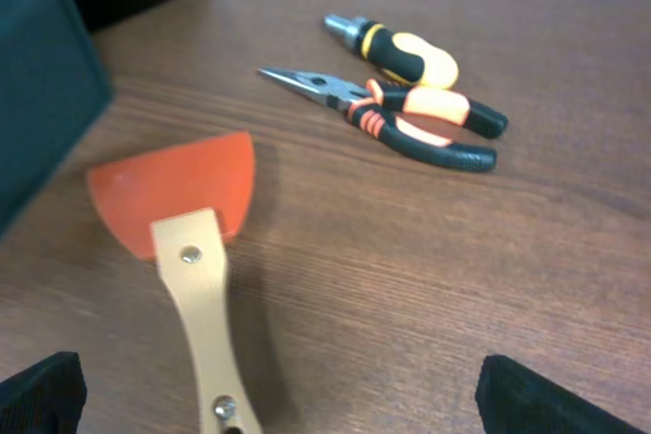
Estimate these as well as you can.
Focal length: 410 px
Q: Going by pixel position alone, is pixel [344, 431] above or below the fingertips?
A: below
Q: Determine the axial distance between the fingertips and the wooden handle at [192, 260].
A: 11 cm
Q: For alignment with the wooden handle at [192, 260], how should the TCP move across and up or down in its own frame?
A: left: 5 cm, down: 3 cm
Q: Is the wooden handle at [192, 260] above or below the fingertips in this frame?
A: above
